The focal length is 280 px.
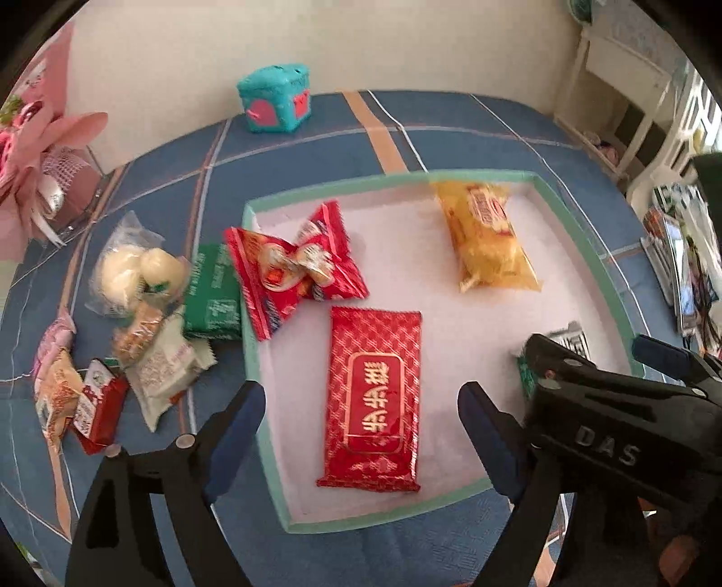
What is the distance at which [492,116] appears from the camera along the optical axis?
340 mm

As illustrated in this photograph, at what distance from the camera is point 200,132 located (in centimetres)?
32.9

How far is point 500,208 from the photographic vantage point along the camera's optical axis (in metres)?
0.174

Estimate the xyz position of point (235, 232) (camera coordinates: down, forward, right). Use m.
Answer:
(-0.050, 0.162, -0.080)

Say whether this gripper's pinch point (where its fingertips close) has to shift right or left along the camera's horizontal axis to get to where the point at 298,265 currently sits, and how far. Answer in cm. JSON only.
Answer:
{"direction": "left", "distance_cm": 3.5}

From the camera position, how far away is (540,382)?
72 millimetres

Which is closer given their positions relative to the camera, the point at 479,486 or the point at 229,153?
the point at 479,486

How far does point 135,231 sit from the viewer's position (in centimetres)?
19.4

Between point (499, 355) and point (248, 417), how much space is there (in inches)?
6.46

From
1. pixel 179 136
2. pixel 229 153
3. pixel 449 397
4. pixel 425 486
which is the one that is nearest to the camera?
pixel 425 486

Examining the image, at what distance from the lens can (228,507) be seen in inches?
5.24

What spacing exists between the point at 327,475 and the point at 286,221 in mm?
195

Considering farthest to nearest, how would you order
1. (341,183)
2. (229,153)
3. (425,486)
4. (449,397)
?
1. (229,153)
2. (341,183)
3. (449,397)
4. (425,486)

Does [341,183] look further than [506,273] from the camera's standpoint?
Yes

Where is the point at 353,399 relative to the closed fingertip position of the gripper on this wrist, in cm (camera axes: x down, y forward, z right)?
(1.7, 2.5, -0.3)

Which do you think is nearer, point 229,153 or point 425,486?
point 425,486

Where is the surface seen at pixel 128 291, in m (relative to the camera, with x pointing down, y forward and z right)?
(-0.016, 0.177, -0.198)

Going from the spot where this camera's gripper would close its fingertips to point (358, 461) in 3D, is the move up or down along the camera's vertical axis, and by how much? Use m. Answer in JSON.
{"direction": "down", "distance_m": 0.050}

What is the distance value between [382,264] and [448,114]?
30.6cm

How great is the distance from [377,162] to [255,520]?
0.328 metres

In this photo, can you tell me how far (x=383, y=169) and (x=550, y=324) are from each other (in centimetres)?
21.4

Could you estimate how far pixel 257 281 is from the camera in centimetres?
16.0

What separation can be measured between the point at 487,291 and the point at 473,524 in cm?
17.0

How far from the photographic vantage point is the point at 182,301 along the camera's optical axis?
19.9 centimetres

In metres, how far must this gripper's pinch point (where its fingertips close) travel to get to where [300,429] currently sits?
0.059

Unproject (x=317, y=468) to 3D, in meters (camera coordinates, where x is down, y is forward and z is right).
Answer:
(0.096, 0.147, -0.025)

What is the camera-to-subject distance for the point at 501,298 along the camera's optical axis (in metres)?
0.196
